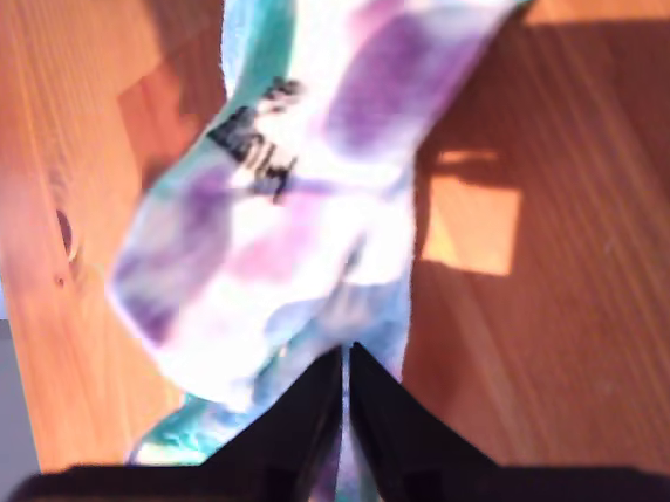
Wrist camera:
From the viewpoint of this photo, the spot at (366,261) is 12.2 cm away.
From the look of it, the spot at (540,60) is 12.8 cm from the camera.
The spot at (384,7) sits 10.4 cm from the camera.
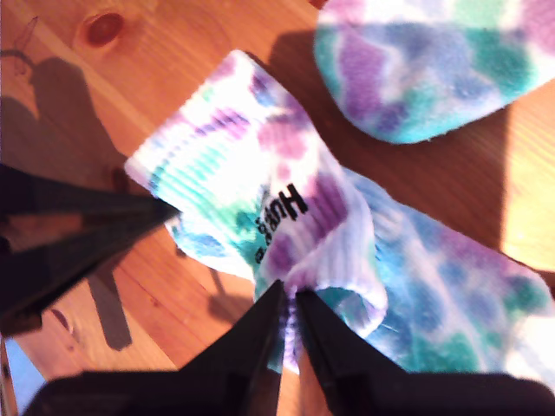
From the viewpoint of this photo, the spot at (329,325) is 9.7 cm away.
From the look of it, the spot at (110,55) is 22.0 cm from the camera.
The spot at (364,354) sits 8.4 cm from the camera.
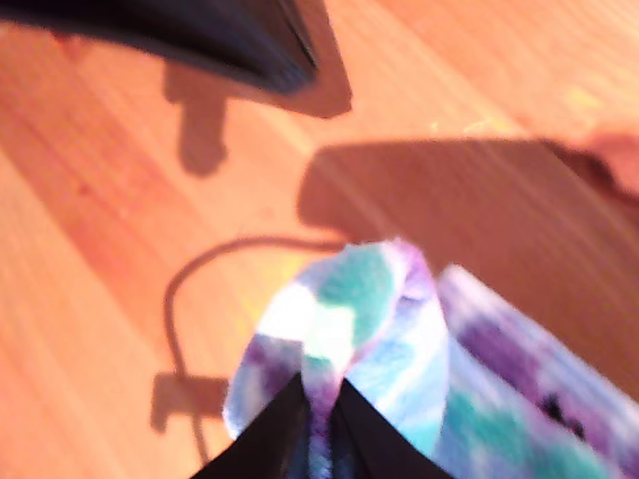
From the viewpoint of this photo, the spot at (496,367) is 16.7 cm away.
From the look of it, the spot at (271,363) is 12.8 cm from the camera.
The spot at (337,419) sits 10.7 cm from the camera.
